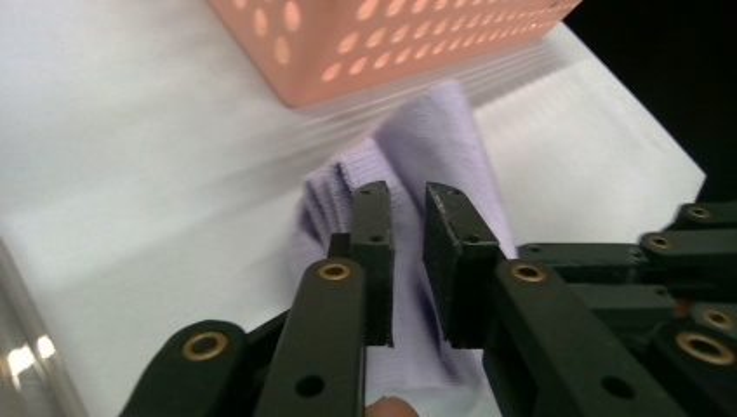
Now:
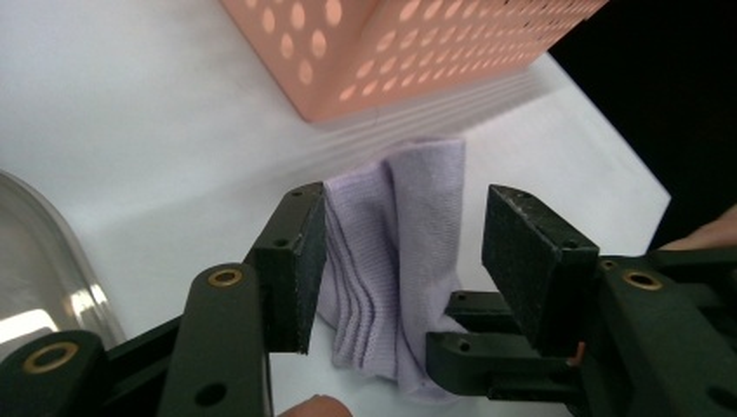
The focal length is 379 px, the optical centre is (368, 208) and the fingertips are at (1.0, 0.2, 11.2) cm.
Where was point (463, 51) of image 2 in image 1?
[464, 20]
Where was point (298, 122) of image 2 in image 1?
[279, 109]
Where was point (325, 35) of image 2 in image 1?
[299, 8]
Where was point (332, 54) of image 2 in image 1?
[308, 29]
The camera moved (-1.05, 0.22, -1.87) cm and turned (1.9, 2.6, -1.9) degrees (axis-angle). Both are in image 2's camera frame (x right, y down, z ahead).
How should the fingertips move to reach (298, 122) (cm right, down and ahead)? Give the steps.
In image 1: (279, 109)
Lens distortion: small
Corrected for the turn = (279, 109) rotated by (-1.9, -2.6, 1.9) degrees = (265, 118)
Disparity in x = 265 - 298 = -33 px
Pixels from centre = 265 - 368 = -103 px
Depth = (focal length * move right - pixels from centre * move ahead) / disparity = (379 * (-1.05) - (-103) * (-1.87)) / (-33) = (-397.95 - 192.61) / (-33) = -590.56 / (-33) = 17.9 cm
Right of the camera = (x - centre x) * depth / focal length = (298 - 368) * 17.9 / 379 = -3.3 cm
Down from the camera = (y - centre y) * depth / focal length = (122 - 208) * 17.9 / 379 = -4.1 cm
Offset = (right, down, depth) - fingertips = (-3.3, -4.1, 17.9) - (1.0, 0.2, 11.2) = (-4.3, -4.3, 6.7) cm
Between the fingers? no
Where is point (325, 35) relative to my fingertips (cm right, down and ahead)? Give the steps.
In image 1: (299, 8)
Lens distortion: small
Corrected for the turn = (299, 8) rotated by (-1.9, -2.6, 1.9) degrees = (289, 20)
Disparity in x = 289 - 325 = -36 px
Pixels from centre = 289 - 368 = -79 px
Depth = (focal length * move right - pixels from centre * move ahead) / disparity = (379 * (-1.05) - (-79) * (-1.87)) / (-36) = (-397.95 - 147.73) / (-36) = -545.68 / (-36) = 15.2 cm
Right of the camera = (x - centre x) * depth / focal length = (325 - 368) * 15.2 / 379 = -1.7 cm
Down from the camera = (y - centre y) * depth / focal length = (35 - 208) * 15.2 / 379 = -6.9 cm
Offset = (right, down, depth) - fingertips = (-1.7, -6.9, 15.2) - (1.0, 0.2, 11.2) = (-2.7, -7.1, 4.0) cm
Between the fingers? no
